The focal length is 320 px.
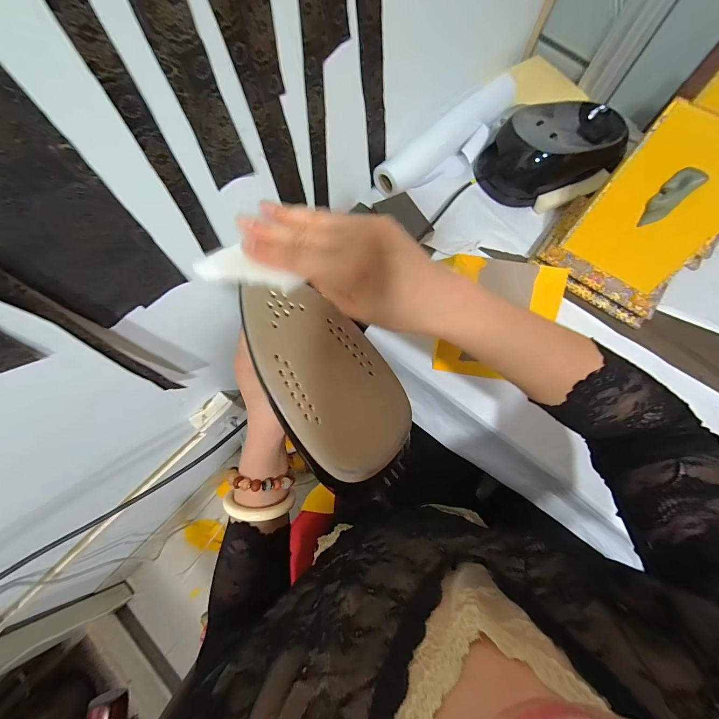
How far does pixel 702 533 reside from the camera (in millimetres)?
214

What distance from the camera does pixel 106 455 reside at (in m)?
0.660

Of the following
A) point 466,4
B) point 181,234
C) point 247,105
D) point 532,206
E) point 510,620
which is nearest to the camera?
point 510,620

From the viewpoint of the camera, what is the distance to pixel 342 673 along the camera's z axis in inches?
7.79

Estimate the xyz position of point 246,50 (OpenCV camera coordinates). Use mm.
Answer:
(-108, -296, 310)

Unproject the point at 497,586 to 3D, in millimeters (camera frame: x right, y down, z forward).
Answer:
(105, 173, 245)

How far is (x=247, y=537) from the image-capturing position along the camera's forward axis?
13.66 inches

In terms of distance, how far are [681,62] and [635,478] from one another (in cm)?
79.6

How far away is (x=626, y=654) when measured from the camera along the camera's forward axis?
7.18 inches

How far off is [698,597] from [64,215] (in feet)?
1.805

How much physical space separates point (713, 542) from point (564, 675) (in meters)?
0.134

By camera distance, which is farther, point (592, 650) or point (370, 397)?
point (370, 397)

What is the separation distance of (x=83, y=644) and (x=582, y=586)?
129.5cm

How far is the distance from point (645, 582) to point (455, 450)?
0.301 meters

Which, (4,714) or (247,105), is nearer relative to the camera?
(247,105)

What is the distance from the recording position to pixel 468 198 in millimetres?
589

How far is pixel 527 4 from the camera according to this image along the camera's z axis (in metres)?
0.728

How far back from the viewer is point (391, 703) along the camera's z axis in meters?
0.177

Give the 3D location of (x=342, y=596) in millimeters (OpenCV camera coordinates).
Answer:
(-13, 183, 249)

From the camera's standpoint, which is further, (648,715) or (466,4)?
(466,4)

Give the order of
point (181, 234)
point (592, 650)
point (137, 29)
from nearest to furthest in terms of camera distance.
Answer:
point (592, 650), point (137, 29), point (181, 234)

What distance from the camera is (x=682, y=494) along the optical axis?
23.1 centimetres

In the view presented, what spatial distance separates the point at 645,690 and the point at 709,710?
0.024m
